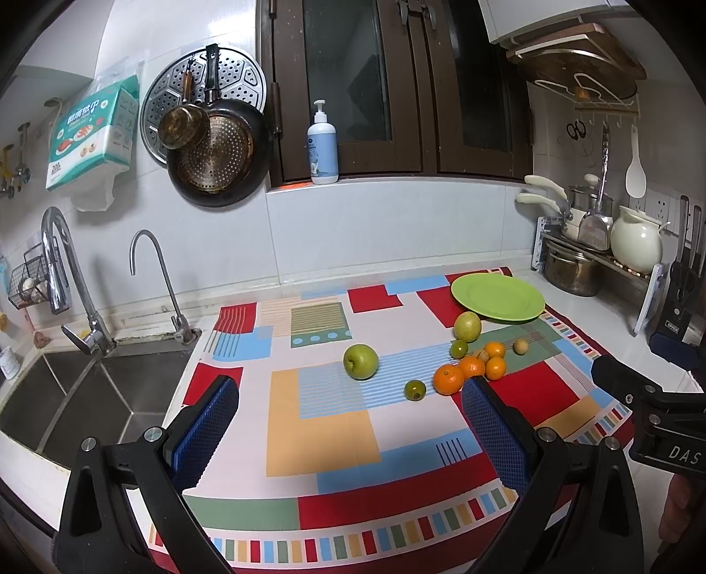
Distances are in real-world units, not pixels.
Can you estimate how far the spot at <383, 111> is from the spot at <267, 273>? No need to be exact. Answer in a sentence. The distance of the spot at <267, 273> from the spot at <383, 111> is about 19 in.
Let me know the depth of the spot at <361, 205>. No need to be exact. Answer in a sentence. From the lens, the spot at <361, 205> is about 22 in away.
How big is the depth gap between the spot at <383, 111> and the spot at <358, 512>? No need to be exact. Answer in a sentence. The depth of the spot at <383, 111> exceeds that of the spot at <358, 512> by 13 in.
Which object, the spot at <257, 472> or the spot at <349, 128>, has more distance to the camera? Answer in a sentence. Seen from the camera, of the spot at <257, 472> and the spot at <349, 128> the further one is the spot at <349, 128>.
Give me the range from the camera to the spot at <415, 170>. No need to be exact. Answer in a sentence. From the look of it, the spot at <415, 170> is 24 in from the camera.
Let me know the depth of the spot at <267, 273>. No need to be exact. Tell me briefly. The depth of the spot at <267, 273> is 23 in.
